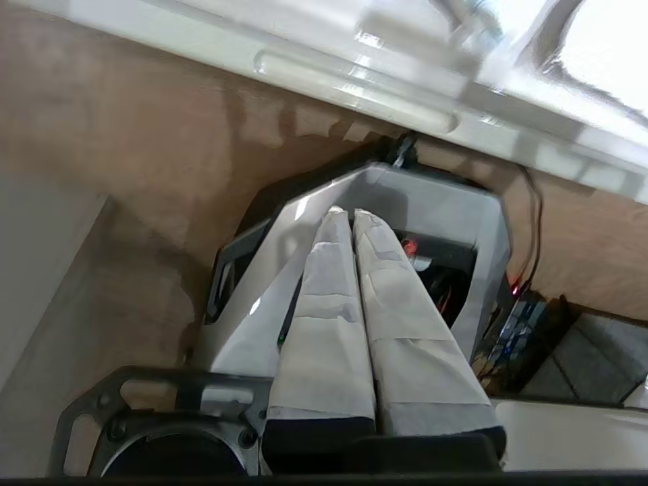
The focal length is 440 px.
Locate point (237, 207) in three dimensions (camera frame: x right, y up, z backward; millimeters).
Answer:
(-186, 77, -944)

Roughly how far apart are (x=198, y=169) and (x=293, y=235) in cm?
30.7

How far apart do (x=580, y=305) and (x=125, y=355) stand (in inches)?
49.55

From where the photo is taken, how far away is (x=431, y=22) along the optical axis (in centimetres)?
43.8

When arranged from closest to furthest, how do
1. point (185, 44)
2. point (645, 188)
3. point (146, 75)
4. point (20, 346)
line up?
1. point (185, 44)
2. point (645, 188)
3. point (20, 346)
4. point (146, 75)

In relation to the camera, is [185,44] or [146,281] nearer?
[185,44]

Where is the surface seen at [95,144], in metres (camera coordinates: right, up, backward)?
(-0.436, 0.189, -0.821)

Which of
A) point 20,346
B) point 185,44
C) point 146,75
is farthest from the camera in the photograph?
point 146,75

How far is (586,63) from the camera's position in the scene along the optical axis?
0.454 m

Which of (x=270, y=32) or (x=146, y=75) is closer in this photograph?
(x=270, y=32)

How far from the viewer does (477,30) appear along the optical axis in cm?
41.9

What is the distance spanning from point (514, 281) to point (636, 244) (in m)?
0.340

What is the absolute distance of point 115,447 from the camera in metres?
0.251

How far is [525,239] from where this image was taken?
1.105 metres

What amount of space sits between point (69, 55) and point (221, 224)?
0.417m

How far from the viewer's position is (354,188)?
26.72 inches

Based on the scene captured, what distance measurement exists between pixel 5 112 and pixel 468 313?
0.928m

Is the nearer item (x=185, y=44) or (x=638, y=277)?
(x=185, y=44)

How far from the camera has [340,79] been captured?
251 mm

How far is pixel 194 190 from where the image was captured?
90.7 centimetres

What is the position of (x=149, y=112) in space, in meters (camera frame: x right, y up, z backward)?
(-0.327, 0.245, -0.812)

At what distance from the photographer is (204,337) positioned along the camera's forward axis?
815 mm

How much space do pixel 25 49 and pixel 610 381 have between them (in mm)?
1375
